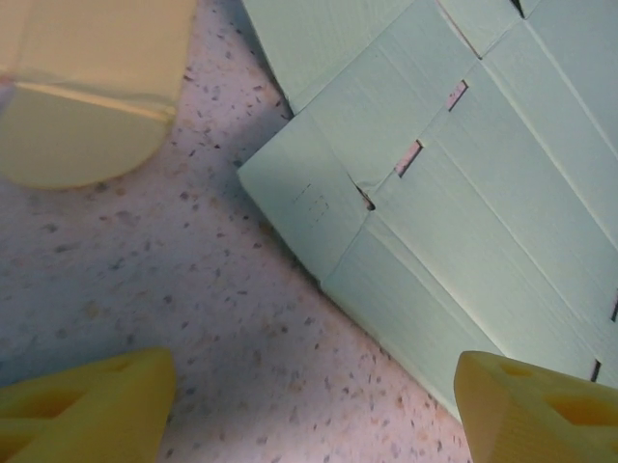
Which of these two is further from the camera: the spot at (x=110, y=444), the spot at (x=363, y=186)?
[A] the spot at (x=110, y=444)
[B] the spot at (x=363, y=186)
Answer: B
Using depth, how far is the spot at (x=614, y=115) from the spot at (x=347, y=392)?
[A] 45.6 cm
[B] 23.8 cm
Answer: B
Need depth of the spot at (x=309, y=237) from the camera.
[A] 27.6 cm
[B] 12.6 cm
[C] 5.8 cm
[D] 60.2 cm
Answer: B
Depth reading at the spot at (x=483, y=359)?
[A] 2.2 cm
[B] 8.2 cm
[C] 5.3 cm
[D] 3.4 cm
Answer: B
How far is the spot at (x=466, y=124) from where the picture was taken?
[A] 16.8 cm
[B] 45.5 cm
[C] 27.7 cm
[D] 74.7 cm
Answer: A
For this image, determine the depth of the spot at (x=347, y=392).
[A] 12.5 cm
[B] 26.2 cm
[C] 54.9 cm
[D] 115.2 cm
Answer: A
